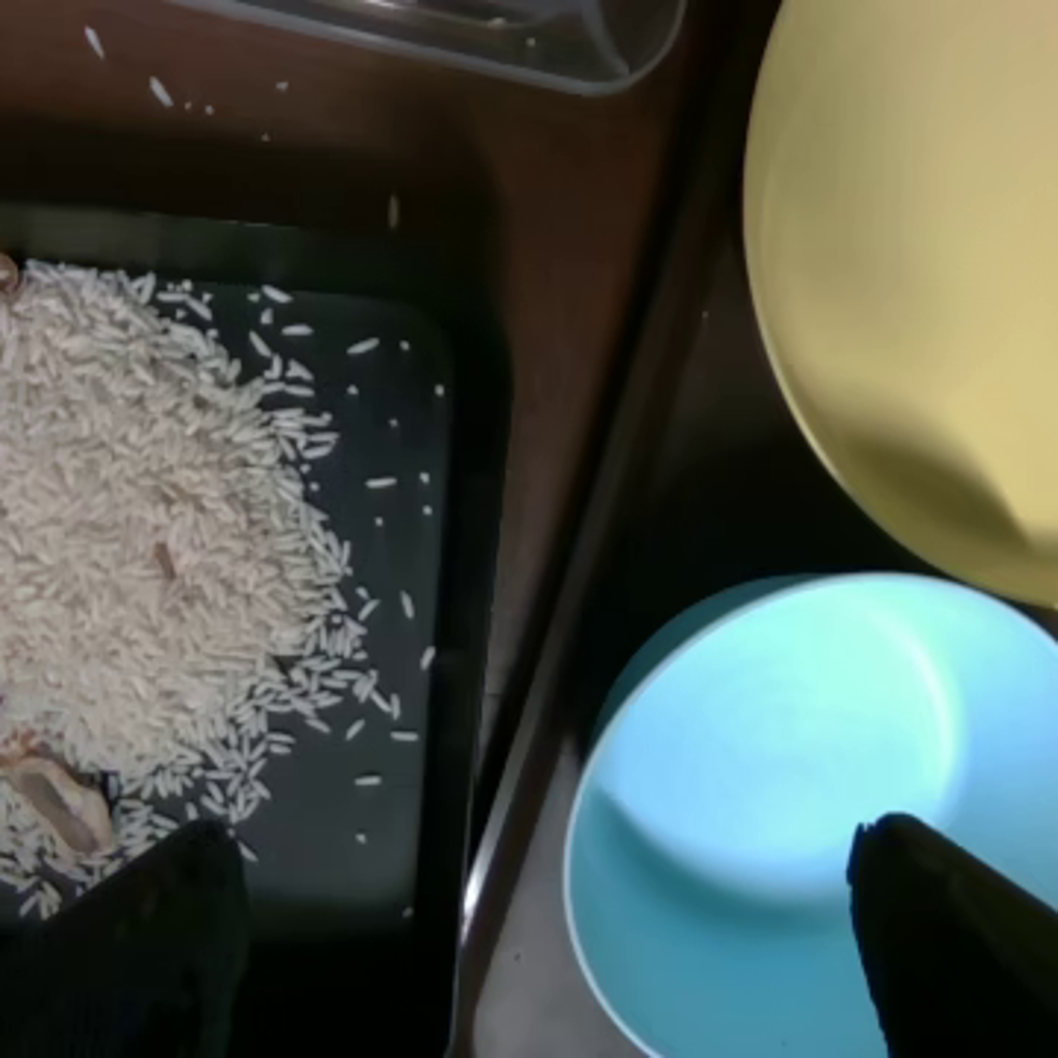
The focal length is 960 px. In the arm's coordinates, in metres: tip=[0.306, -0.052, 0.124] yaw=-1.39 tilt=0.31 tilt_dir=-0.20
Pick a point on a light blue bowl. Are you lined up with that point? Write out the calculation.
Light blue bowl: at (839, 700)
Where the gripper would land: (472, 584)
Error right in the picture: about 0.090 m
Error up in the picture: about -0.031 m
Picture right, in the arm's axes = (cos(yaw), sin(yaw)) = (cos(-1.39), sin(-1.39)) = (0.180, -0.984)
Picture up, in the arm's axes = (-sin(yaw), cos(yaw)) = (0.984, 0.180)
Move = error right * picture right + error up * picture up = 0.090 * (0.180, -0.984) + (-0.031) * (0.984, 0.180) = (-0.014, -0.094) m
Goal = tip + move = (0.306, -0.052) + (-0.014, -0.094) = (0.292, -0.146) m
Length of the move = sqrt((-0.014)^2 + (-0.094)^2) = 0.095 m
Lined up (within 0.02 m)? 0.095 >= 0.02, so no
